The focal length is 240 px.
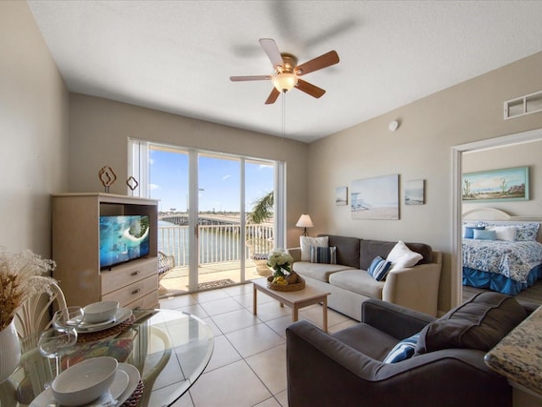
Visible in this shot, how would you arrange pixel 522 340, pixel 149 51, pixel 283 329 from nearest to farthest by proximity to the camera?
pixel 522 340 → pixel 149 51 → pixel 283 329

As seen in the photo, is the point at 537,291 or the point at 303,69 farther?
the point at 537,291

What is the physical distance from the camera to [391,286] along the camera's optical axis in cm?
243

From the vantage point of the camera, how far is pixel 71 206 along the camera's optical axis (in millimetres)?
2163

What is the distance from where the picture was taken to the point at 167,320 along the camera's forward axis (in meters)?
1.56

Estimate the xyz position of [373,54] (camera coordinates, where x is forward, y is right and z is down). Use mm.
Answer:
(2196, 942, -1362)

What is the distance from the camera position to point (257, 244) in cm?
475

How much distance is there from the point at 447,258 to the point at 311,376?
2.49m

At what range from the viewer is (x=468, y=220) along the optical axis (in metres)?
5.37

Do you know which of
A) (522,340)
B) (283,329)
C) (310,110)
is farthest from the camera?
(310,110)

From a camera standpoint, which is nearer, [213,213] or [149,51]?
[149,51]

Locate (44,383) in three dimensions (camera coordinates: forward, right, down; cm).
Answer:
(91, -87, 69)

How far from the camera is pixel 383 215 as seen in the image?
3.50 m

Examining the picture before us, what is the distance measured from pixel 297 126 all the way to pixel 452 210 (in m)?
2.50

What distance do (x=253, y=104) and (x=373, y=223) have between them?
8.13 ft

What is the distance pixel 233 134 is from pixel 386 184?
2.53m

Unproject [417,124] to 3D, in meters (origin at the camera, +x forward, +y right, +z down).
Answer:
(3.11, 1.90, -1.03)

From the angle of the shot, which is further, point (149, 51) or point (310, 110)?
point (310, 110)

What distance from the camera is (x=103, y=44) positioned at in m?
2.05

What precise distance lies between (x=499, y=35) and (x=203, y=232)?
415cm

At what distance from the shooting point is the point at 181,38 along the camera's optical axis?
1.98 m

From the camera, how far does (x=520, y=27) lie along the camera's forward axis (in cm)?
188

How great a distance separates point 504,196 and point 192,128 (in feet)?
19.9
